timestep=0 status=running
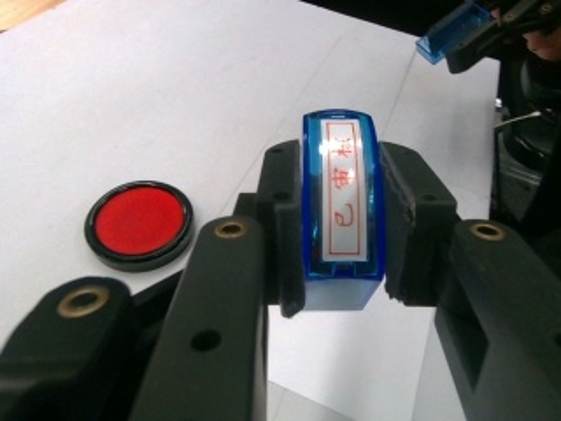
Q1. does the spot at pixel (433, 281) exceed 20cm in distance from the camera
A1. no

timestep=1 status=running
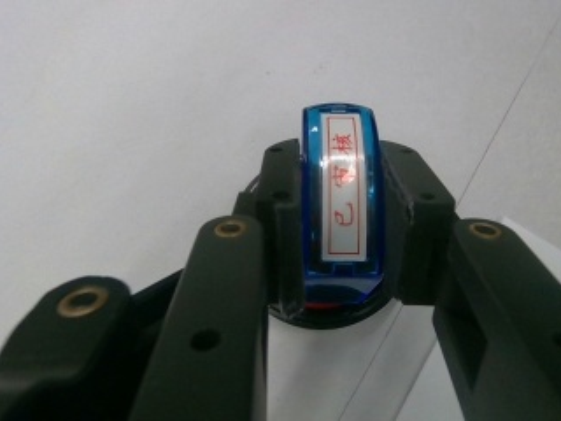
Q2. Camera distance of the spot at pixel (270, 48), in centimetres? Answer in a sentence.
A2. Along the camera's viewing axis, the spot at pixel (270, 48) is 19.1cm out.

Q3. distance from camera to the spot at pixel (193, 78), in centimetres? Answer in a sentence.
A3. The photo places the spot at pixel (193, 78) at a depth of 18.9cm.

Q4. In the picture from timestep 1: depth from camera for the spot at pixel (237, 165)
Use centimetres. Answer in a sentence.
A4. The range from the camera to the spot at pixel (237, 165) is 17.0cm.

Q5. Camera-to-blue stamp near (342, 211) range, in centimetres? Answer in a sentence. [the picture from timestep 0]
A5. Judging by eye, the blue stamp near (342, 211) is 9.4cm from the camera.

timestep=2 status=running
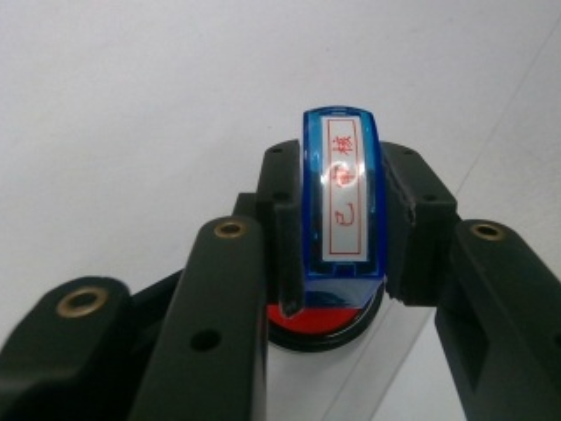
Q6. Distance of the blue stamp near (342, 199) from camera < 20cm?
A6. yes

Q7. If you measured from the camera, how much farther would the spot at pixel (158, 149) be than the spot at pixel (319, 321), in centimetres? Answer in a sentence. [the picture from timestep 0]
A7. The spot at pixel (158, 149) is more remote from the camera than the spot at pixel (319, 321) by 8.1cm.

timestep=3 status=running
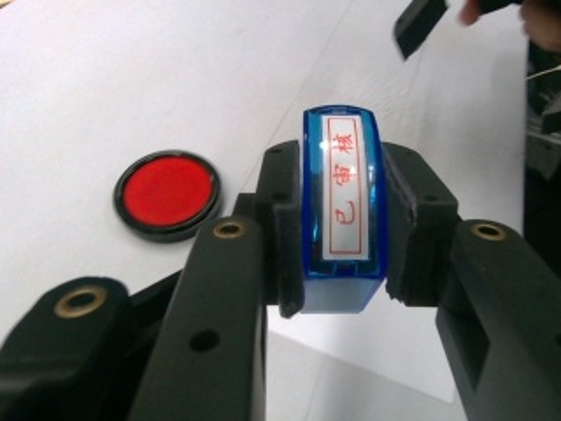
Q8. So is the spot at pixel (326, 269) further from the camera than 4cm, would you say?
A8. yes

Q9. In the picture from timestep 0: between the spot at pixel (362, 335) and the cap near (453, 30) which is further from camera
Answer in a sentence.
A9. Of the spot at pixel (362, 335) and the cap near (453, 30), the camera is farther from the cap near (453, 30).

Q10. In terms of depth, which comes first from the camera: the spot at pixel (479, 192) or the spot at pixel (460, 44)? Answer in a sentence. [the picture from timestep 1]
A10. The spot at pixel (479, 192) and the spot at pixel (460, 44) differ in depth, and the closer of them is the spot at pixel (479, 192).

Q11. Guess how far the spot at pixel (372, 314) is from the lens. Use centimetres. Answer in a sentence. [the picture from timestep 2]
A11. The spot at pixel (372, 314) sits 16.1cm from the camera.

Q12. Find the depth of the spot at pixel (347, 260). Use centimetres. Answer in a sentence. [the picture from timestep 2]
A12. The distance from the camera to the spot at pixel (347, 260) is 9.4cm.

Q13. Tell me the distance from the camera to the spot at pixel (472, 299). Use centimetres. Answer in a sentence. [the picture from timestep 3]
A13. The camera is separated from the spot at pixel (472, 299) by 6.8cm.

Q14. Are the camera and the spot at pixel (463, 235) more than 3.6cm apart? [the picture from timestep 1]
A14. yes

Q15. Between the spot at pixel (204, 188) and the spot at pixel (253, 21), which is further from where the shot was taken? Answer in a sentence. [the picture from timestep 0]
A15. Seen from the camera, of the spot at pixel (253, 21) and the spot at pixel (204, 188) the further one is the spot at pixel (253, 21).

